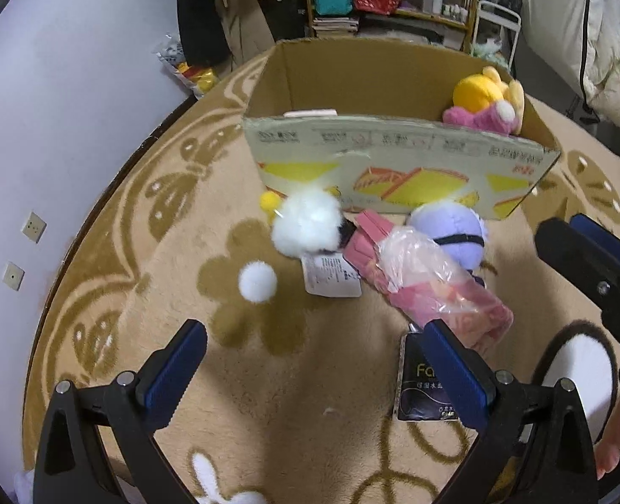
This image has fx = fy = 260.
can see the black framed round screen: 0
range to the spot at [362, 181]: 0.19 meters
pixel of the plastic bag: [425, 280]
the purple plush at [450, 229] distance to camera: 0.17 meters
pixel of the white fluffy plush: [306, 225]
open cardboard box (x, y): [403, 174]
